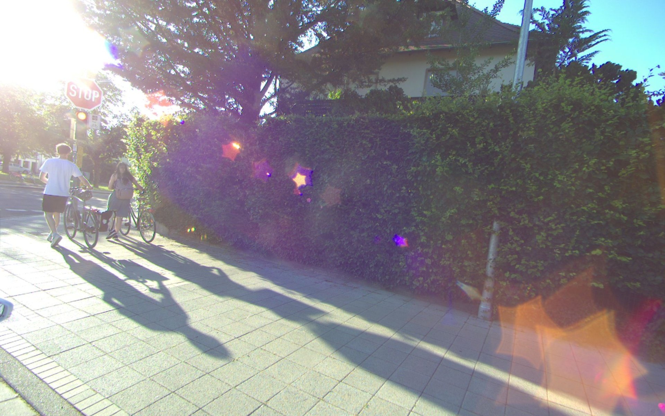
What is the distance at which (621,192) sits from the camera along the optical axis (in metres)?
4.17

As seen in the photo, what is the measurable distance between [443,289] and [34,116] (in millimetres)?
35216

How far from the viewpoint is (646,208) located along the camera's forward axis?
13.4 feet

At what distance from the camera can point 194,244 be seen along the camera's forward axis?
8122 millimetres

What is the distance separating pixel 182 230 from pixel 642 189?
864 centimetres

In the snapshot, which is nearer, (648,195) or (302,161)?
(648,195)

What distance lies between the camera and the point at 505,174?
4840 millimetres

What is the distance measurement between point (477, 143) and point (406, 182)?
1179 mm

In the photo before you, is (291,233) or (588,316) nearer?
(588,316)

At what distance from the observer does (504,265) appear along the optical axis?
4.78 metres

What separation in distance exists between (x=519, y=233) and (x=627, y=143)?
61.8 inches

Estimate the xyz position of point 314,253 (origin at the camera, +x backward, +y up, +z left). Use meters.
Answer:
(-6.56, -0.67, 0.38)

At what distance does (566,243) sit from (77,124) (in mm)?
35791

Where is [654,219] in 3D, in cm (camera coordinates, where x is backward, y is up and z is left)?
(-402, -3, -376)

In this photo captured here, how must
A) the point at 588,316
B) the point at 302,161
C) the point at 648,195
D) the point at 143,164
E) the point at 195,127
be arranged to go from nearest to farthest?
the point at 648,195
the point at 588,316
the point at 302,161
the point at 195,127
the point at 143,164

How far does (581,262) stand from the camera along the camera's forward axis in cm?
440

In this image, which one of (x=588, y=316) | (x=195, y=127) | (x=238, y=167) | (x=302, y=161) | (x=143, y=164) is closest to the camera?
(x=588, y=316)

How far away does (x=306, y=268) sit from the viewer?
6.66 m

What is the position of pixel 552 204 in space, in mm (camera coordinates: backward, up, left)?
(-4514, 167, -2889)

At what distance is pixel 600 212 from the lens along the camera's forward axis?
14.0 feet

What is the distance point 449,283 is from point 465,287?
9.7 inches

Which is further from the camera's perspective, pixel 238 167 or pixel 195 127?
pixel 195 127

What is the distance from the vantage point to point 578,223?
4293 mm
